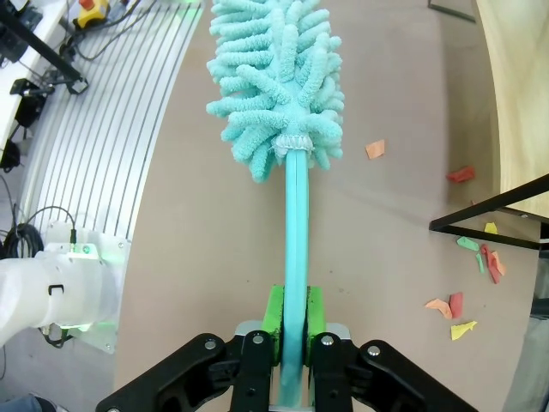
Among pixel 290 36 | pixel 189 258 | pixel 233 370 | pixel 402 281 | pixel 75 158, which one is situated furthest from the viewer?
pixel 75 158

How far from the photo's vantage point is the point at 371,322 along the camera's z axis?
0.36 meters

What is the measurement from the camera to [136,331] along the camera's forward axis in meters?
0.39

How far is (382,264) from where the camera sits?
367 mm

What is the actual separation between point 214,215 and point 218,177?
0.05 meters

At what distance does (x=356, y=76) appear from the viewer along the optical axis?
1.338 ft

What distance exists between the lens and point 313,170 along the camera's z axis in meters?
0.39

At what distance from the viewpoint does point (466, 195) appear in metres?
0.37

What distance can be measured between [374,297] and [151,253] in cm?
30.0

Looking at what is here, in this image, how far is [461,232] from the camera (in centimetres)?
35.7

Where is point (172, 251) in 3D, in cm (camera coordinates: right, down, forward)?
(-13.5, 5.1, 40.0)

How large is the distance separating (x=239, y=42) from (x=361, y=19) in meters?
0.39

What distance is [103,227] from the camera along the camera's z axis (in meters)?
0.57

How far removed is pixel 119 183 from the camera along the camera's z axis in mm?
580

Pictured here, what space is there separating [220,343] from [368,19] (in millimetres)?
511

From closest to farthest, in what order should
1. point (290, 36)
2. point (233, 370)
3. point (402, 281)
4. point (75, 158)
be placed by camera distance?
point (233, 370) < point (290, 36) < point (402, 281) < point (75, 158)

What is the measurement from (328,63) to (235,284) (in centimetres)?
30.1

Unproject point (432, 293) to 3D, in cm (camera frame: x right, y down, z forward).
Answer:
(20.5, 10.4, 35.3)

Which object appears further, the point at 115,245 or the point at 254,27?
the point at 115,245

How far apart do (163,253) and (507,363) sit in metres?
0.52

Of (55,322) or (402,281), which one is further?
(55,322)

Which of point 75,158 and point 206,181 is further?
point 75,158

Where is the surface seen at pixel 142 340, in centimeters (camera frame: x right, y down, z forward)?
(-18.4, 17.9, 38.6)
